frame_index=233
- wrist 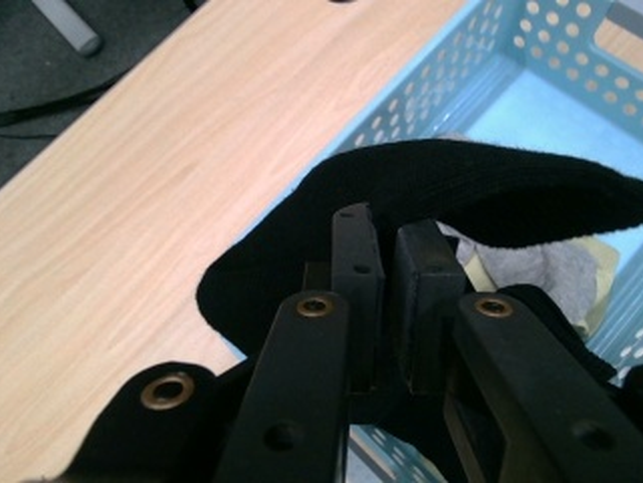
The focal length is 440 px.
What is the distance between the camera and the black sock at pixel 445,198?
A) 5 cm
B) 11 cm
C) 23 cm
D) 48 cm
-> B
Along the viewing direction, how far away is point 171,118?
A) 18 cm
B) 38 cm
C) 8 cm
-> B
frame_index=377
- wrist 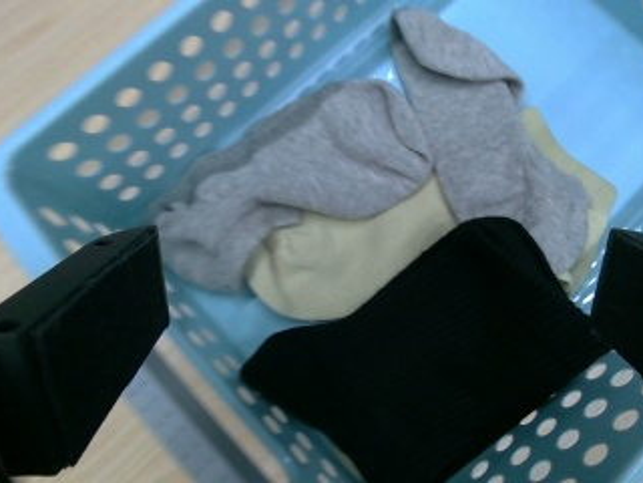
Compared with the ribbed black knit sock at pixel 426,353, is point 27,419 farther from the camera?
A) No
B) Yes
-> A
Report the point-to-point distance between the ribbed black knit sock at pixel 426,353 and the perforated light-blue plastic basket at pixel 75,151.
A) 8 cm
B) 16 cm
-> B
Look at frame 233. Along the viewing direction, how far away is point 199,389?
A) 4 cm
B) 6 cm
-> B
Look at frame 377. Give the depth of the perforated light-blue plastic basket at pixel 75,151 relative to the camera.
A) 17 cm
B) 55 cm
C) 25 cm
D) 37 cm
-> A
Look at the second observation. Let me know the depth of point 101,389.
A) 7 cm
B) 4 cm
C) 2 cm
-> A
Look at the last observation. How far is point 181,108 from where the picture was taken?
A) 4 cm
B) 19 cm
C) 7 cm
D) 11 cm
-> B
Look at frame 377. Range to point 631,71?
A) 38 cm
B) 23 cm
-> B
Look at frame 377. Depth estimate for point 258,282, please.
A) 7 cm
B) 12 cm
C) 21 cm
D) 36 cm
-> C
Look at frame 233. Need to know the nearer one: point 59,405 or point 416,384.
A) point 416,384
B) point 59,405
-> A
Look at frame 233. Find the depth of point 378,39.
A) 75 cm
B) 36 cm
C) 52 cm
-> B
